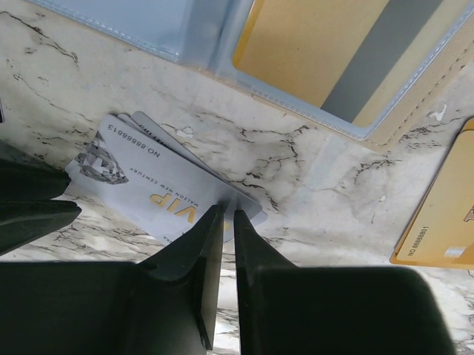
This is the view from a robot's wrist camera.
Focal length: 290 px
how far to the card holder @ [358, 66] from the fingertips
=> That's about 91 millimetres.
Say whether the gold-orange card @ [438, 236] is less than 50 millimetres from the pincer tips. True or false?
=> false
